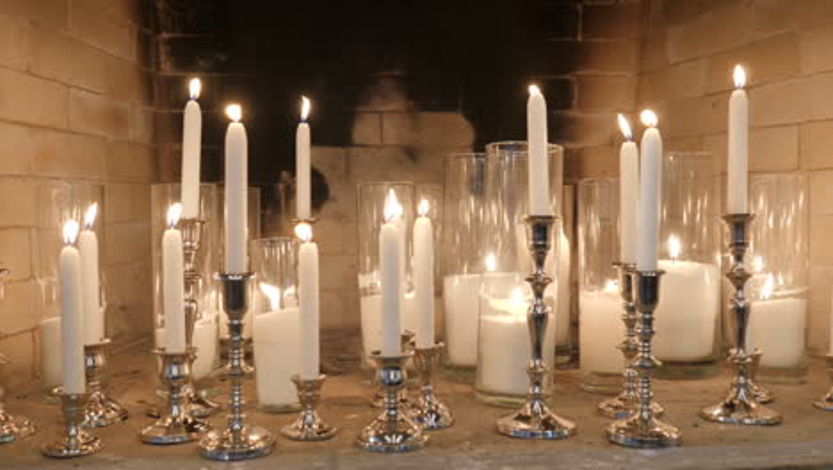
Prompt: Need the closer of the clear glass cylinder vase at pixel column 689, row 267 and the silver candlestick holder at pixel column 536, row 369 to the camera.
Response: The silver candlestick holder is closer.

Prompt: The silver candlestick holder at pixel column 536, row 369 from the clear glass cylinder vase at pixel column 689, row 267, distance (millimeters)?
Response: Just about 363 mm.

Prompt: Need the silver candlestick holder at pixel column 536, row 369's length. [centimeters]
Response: I'd put the silver candlestick holder at pixel column 536, row 369 at 22.3 cm.

